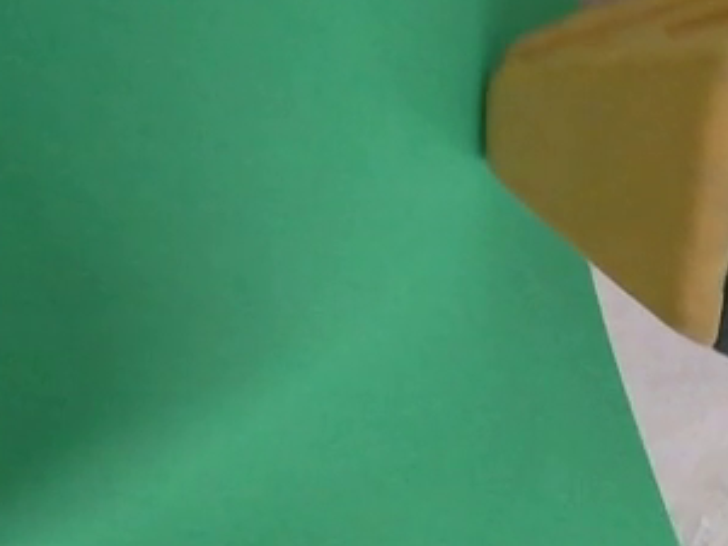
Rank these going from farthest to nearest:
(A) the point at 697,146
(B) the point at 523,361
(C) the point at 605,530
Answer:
1. (C) the point at 605,530
2. (B) the point at 523,361
3. (A) the point at 697,146

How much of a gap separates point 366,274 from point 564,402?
2.13 inches

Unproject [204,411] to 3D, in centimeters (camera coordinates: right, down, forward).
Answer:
(-1.8, 1.6, 11.1)

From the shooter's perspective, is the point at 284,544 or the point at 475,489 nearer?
the point at 284,544

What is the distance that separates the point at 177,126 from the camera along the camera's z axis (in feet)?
0.32

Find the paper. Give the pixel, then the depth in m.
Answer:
[175,177], 0.099 m

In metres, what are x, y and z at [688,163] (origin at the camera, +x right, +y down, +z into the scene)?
(0.034, -0.012, 0.097)

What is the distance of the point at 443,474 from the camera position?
0.14m

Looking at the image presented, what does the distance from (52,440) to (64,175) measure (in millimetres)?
28

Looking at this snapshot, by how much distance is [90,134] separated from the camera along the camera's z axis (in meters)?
0.09

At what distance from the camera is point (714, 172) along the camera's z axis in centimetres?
9.5

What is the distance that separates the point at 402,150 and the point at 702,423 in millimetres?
110

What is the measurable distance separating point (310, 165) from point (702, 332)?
49 millimetres

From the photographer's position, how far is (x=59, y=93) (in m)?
0.09

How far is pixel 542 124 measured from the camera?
114mm

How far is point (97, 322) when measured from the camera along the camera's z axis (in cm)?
9.9

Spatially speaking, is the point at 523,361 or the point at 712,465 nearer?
the point at 523,361

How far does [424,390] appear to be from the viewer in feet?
0.44
